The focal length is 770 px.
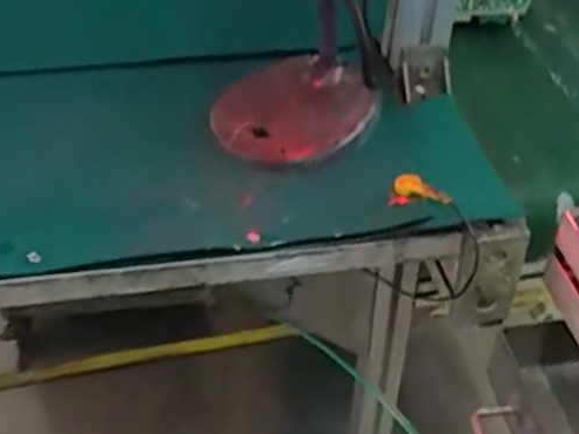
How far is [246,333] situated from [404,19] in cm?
86.7

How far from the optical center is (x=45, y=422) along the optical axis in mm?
1332

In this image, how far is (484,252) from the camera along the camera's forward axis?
1.570ft

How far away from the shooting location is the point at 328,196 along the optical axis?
1.644 feet

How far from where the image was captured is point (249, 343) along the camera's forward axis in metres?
1.36

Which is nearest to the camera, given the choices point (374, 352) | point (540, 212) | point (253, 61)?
point (540, 212)

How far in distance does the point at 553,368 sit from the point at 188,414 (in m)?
0.96

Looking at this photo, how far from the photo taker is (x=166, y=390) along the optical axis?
136.0 centimetres

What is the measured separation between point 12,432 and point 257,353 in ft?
1.44

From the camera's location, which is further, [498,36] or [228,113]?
[498,36]

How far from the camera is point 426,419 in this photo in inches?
51.71

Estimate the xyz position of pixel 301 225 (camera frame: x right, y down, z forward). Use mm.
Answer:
(7, 6, 486)

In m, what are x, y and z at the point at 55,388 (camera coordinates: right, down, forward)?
(-0.397, 0.292, 1.315)

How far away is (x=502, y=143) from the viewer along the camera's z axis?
530mm

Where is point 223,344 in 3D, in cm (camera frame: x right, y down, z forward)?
(-11.5, 22.3, 134.9)

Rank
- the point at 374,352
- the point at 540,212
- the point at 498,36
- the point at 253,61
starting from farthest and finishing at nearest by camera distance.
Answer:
1. the point at 374,352
2. the point at 498,36
3. the point at 253,61
4. the point at 540,212

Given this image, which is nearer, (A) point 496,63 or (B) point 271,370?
(A) point 496,63

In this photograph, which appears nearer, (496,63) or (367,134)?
(367,134)

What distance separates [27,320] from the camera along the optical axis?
1.28 meters

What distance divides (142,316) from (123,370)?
11.0 cm

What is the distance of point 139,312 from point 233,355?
185 mm

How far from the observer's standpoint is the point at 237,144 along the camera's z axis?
525 millimetres

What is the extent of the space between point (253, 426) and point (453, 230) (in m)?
1.01
